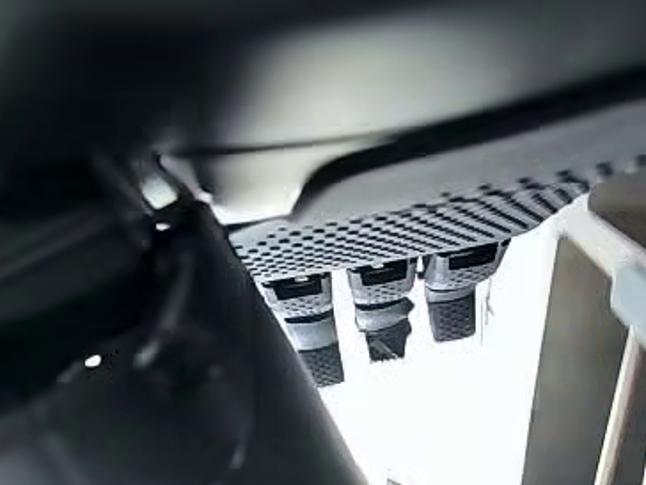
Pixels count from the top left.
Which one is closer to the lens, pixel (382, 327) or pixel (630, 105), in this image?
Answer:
Pixel (630, 105), by the look of it.
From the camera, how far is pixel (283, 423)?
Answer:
The camera is 0.067 meters from pixel (283, 423).
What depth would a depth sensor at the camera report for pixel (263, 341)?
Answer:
The depth is 0.068 meters.
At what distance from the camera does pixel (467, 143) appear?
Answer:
Pixel (467, 143) sits about 0.071 meters away.
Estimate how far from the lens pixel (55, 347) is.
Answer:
Somewhere near 0.056 meters.
